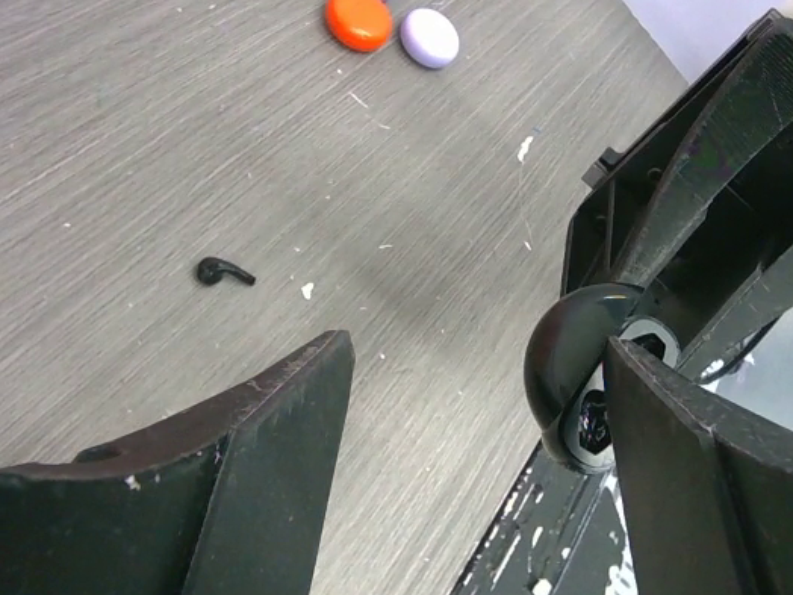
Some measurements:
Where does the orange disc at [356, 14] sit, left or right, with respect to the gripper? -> left
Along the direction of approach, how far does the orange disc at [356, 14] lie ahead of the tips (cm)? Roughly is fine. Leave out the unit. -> 34
